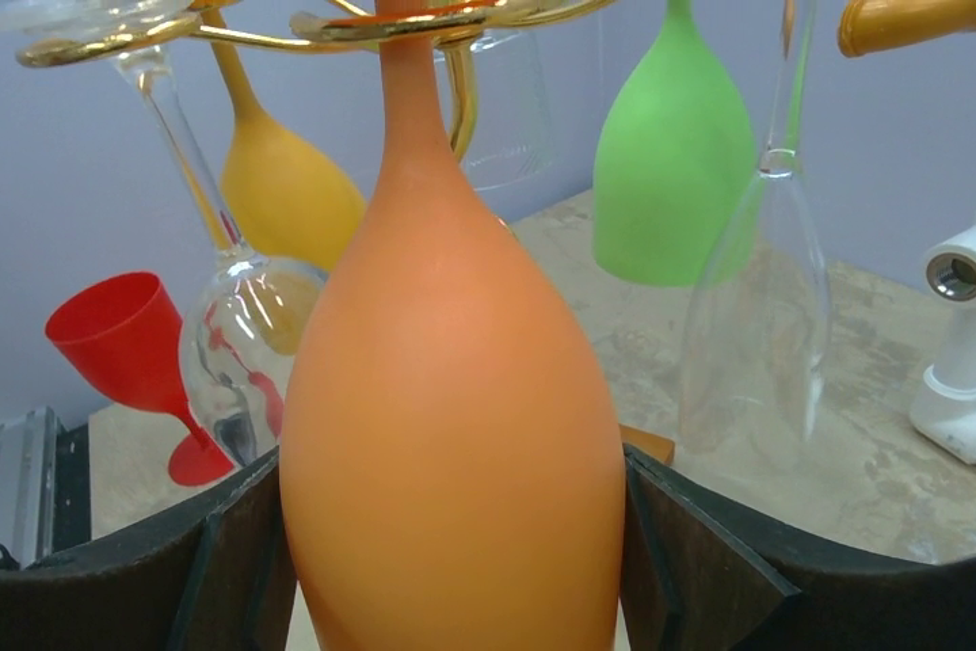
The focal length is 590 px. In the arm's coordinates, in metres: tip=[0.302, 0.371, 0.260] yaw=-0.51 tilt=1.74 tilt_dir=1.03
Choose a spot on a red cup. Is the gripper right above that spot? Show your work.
Red cup: at (98, 345)
Where the gripper would land: (456, 476)
Error right in the image ≈ -0.256 m
Error up in the image ≈ 0.224 m
Image right, in the arm's axes = (cos(yaw), sin(yaw)) = (cos(-0.51), sin(-0.51)) = (0.873, -0.488)
Image up, in the arm's axes = (-sin(yaw), cos(yaw)) = (0.488, 0.873)
Move = error right * image right + error up * image up = -0.256 * (0.873, -0.488) + 0.224 * (0.488, 0.873) = (-0.114, 0.320) m
Target = tip + move = (0.302, 0.371) + (-0.114, 0.320) = (0.188, 0.691) m
Distance to move = sqrt((-0.114)^2 + 0.320^2) = 0.340 m
Lined up (within 0.02 m)? 0.340 >= 0.02, so no
